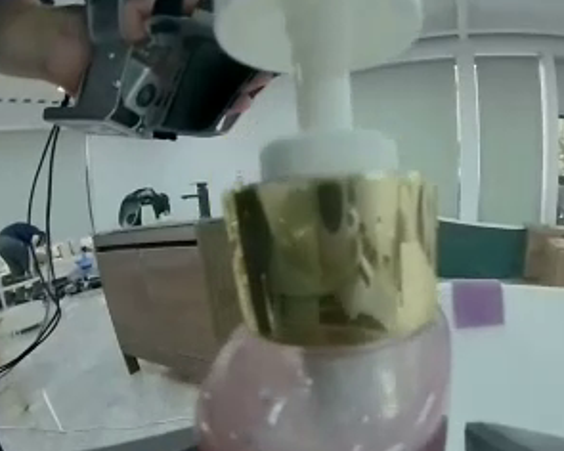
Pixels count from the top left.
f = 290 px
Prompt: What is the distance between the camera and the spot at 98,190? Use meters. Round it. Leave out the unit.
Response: 4.3

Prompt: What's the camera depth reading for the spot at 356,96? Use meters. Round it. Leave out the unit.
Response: 3.5

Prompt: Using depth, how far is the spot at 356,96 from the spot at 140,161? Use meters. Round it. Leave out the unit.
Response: 3.4

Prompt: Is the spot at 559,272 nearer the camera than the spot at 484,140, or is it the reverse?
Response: spot at 559,272

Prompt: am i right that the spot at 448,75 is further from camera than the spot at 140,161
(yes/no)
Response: no

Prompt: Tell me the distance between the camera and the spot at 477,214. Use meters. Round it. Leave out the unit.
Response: 2.9

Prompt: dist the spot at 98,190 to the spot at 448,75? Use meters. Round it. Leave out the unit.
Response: 5.0

